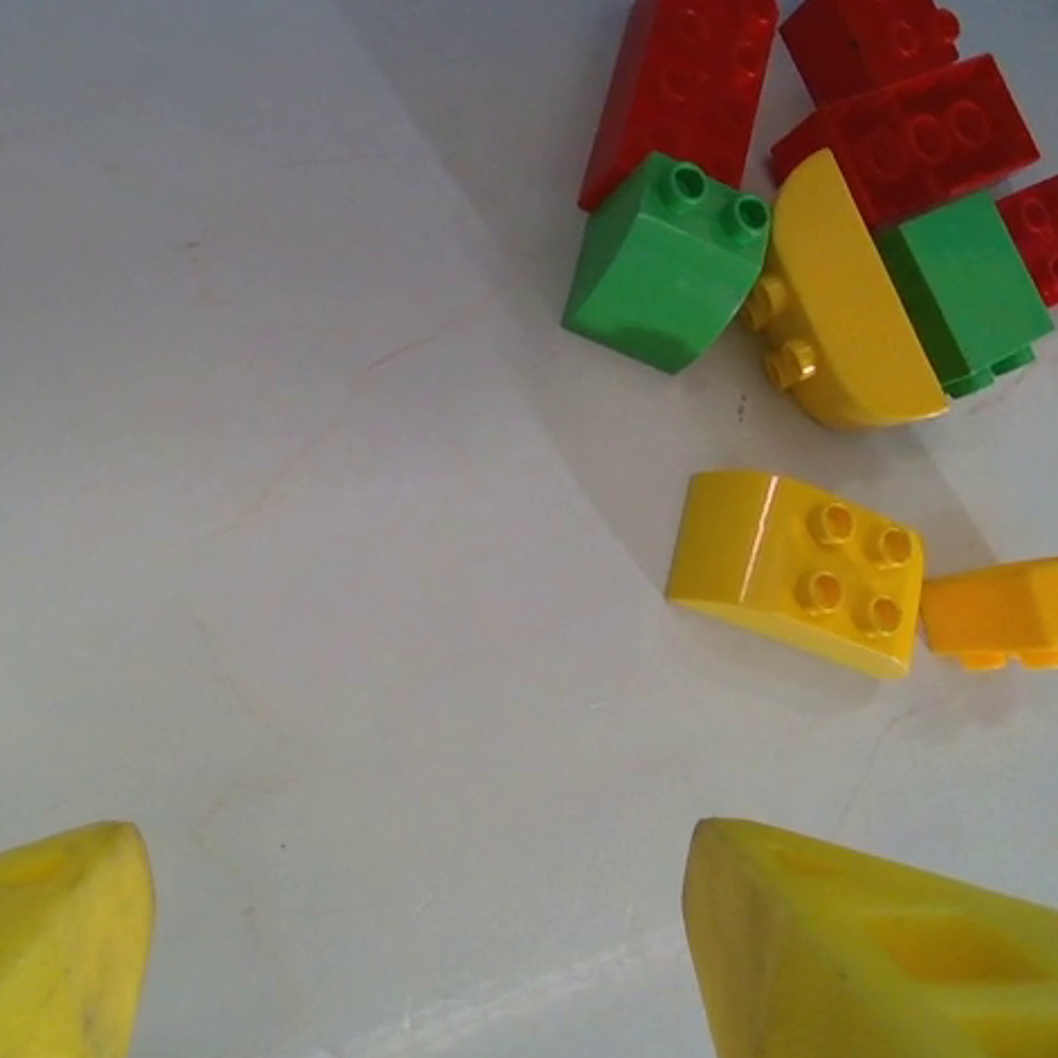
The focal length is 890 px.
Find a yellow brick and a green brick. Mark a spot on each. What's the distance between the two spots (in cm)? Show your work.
Yellow brick: pixel (800, 569), depth ≈ 19.1 cm
Green brick: pixel (668, 259), depth ≈ 18.6 cm
Offset in the image plane ≈ 7.2 cm
Depth offset = 19.1 - 18.6 = 0.5 cm
Distance = sqrt(offset in the image plane^2 + depth offset^2) = sqrt(7.2^2 + 0.5^2) = 7.2 cm
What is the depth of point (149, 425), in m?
0.175
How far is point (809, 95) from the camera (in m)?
0.240
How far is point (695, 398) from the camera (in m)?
0.213
